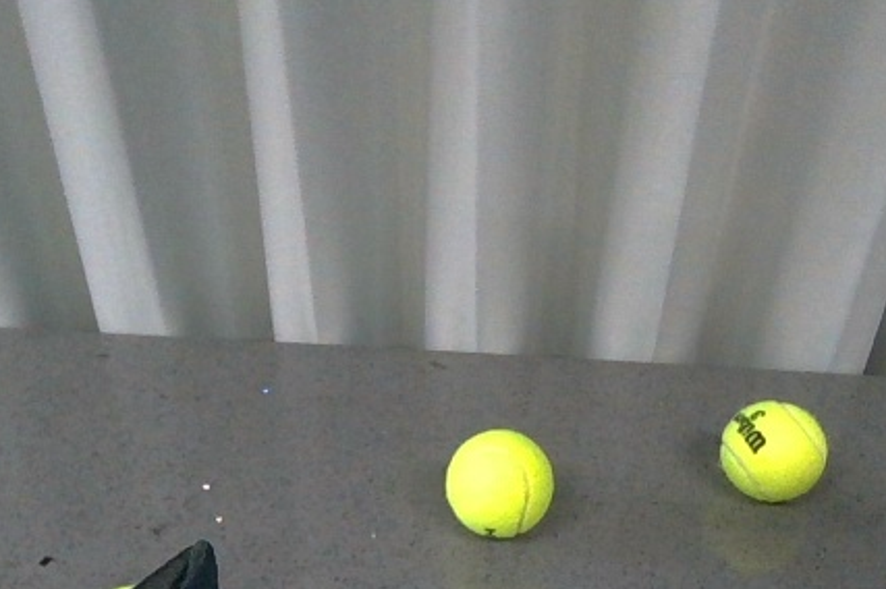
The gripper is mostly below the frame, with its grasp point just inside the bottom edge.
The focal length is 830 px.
Query: In gripper-forward terms, how far away is the tennis ball at 501,475 from the tips?
(a) 20.2cm (b) 33.2cm
Result: b
